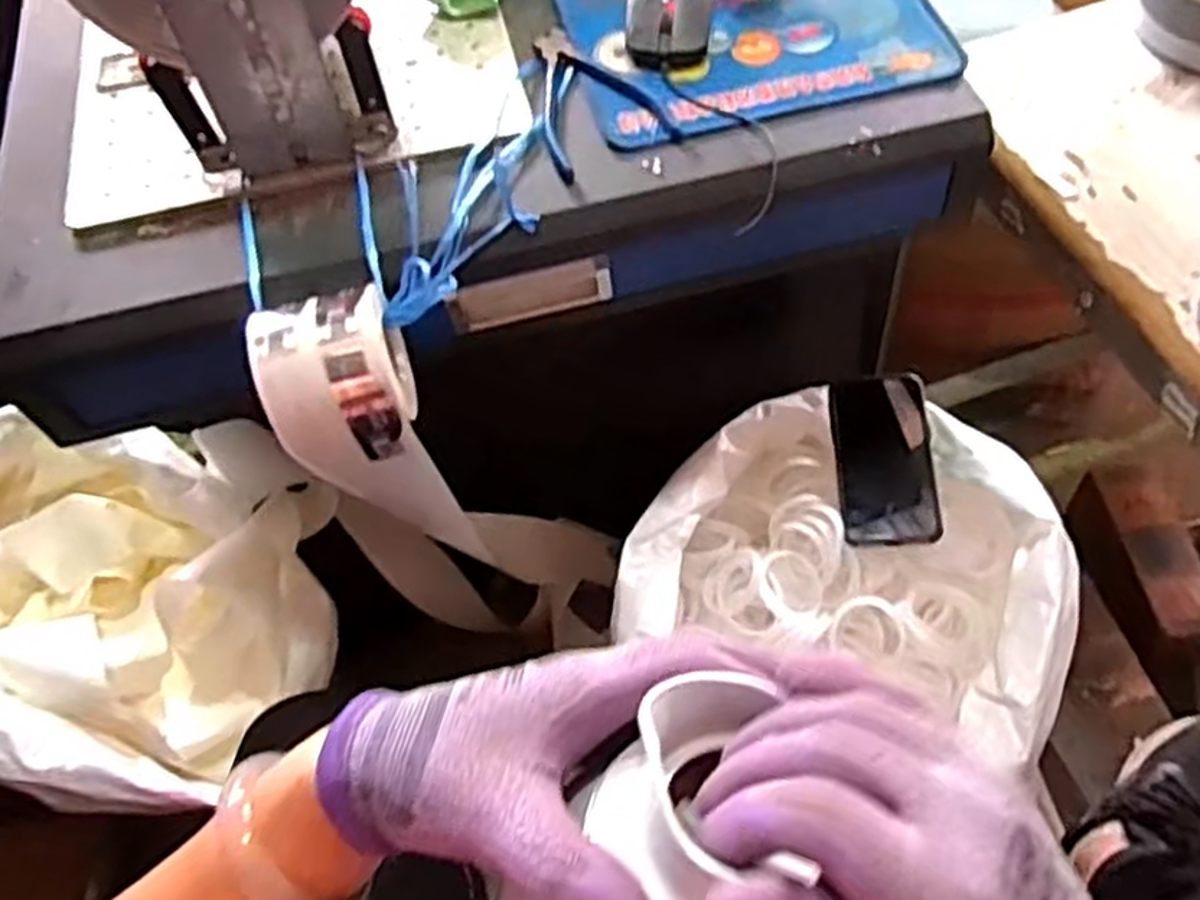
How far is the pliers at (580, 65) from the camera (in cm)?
66.8
